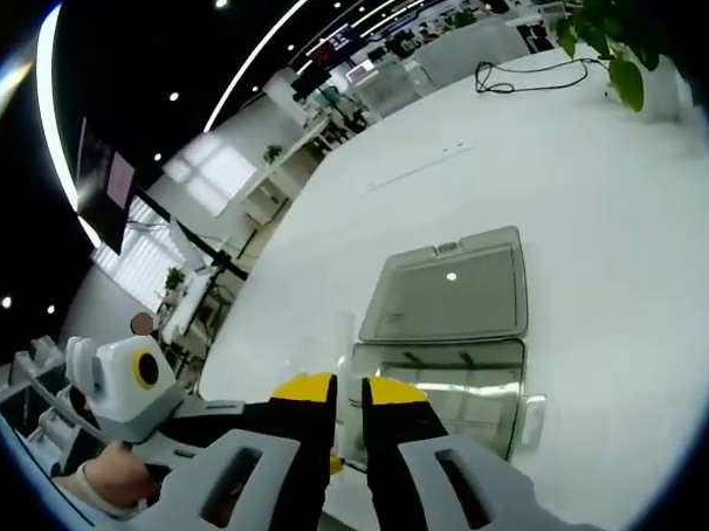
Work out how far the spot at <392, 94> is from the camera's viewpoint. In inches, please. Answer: 63.8 in
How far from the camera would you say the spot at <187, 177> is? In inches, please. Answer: 156.4 in
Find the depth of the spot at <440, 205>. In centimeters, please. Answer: 35.2 cm
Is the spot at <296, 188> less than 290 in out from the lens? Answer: Yes
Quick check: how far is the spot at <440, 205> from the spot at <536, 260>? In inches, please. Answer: 7.2 in
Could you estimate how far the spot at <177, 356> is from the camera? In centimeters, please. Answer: 265.3 cm
